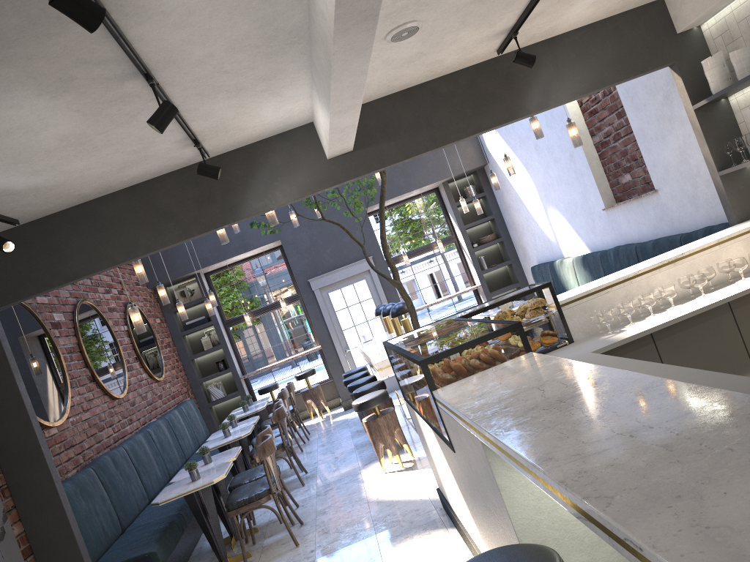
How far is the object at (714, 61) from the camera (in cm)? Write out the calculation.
Edge pixels: (702, 66), (725, 58)
Physical size ≈ 17.9 cm
Size in the image = √((725 - 702)² + (66 - 58)²) = 24 px
Focal length ≈ 650 px
Distance from the camera = focal length × physical size / size in the image = 650 × 17.9 / 24 = 484.8 cm
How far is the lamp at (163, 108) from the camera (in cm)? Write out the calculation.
Edge pixels: (153, 82), (153, 129)
Physical size ≈ 22.0 cm
Size in the image = 129 - 82 = 47 px
Distance from the camera = focal length × physical size / size in the image = 650 × 22.0 / 47 = 304.3 cm
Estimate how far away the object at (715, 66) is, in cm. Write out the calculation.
Edge pixels: (703, 67), (725, 61)
Physical size ≈ 17.1 cm
Size in the image = √((725 - 703)² + (67 - 61)²) = 23 px
Distance from the camera = focal length × physical size / size in the image = 650 × 17.1 / 23 = 483.3 cm
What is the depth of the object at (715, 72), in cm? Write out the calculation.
Edge pixels: (704, 74), (728, 69)
Physical size ≈ 18.3 cm
Size in the image = √((728 - 704)² + (74 - 69)²) = 25 px
Distance from the camera = focal length × physical size / size in the image = 650 × 18.3 / 25 = 475.8 cm
